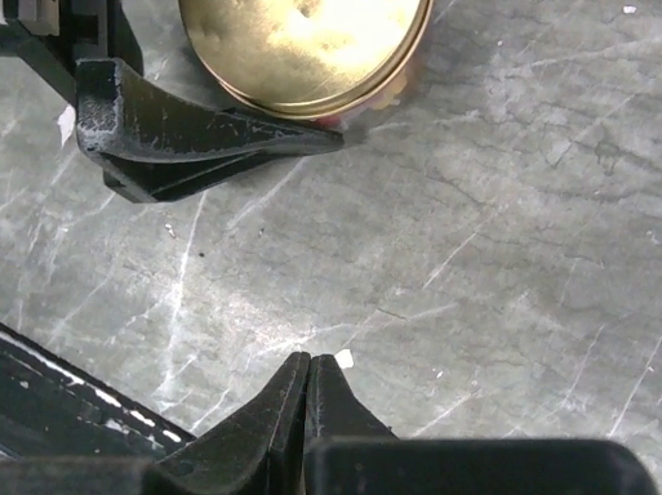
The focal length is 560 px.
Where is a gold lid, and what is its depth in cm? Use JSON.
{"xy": [301, 45], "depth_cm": 17.6}
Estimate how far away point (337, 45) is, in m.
0.173
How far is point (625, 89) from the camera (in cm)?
21.6
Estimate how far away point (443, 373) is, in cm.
24.7
